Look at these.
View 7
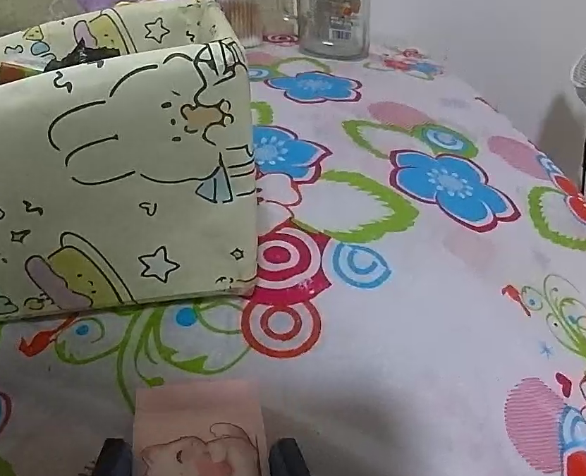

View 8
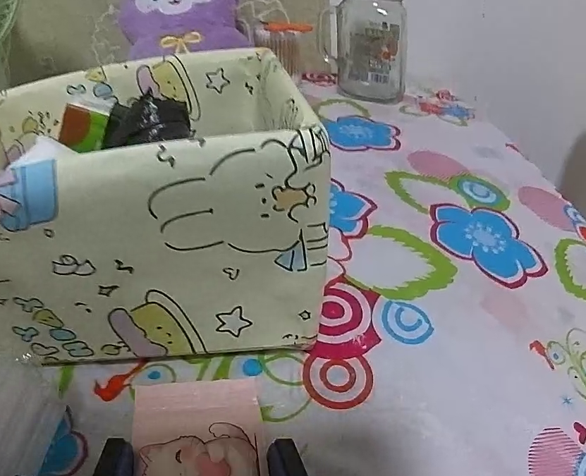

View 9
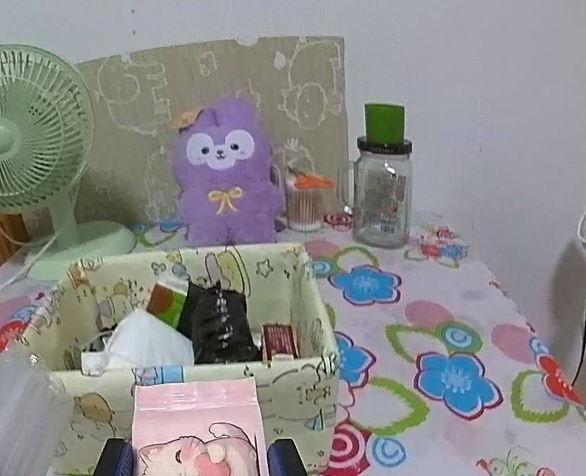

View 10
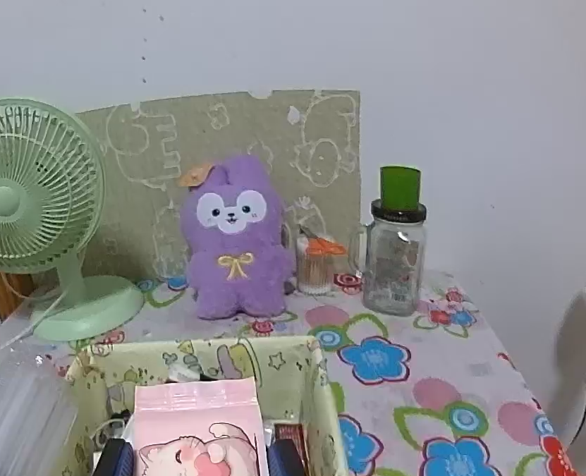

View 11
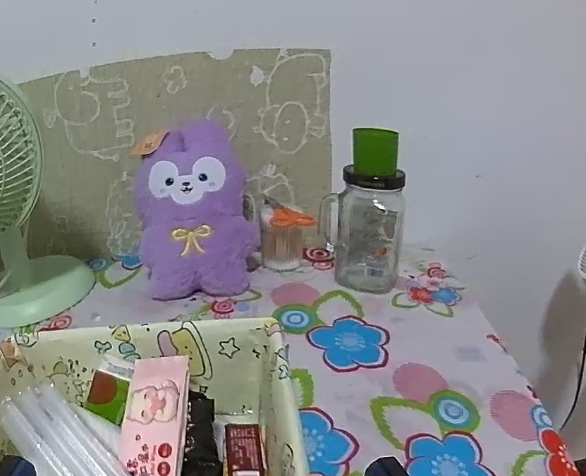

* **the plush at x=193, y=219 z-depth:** 48.2 centimeters
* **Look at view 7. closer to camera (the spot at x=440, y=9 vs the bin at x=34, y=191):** the bin at x=34, y=191
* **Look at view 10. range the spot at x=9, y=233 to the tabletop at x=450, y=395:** 50.8 centimeters
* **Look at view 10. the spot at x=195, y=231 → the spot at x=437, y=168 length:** 37.9 centimeters
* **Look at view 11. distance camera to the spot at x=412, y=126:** 59.2 centimeters
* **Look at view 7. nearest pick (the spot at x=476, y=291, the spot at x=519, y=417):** the spot at x=519, y=417
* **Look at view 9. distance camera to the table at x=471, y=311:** 44.3 centimeters
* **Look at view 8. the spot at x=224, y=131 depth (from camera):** 26.4 centimeters
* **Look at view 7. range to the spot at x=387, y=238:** 20.3 centimeters
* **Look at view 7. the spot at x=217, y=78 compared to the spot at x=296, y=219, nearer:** the spot at x=217, y=78
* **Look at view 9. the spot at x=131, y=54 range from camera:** 59.3 centimeters
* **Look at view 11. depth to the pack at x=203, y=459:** 22.4 centimeters
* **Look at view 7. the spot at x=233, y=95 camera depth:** 11.5 centimeters
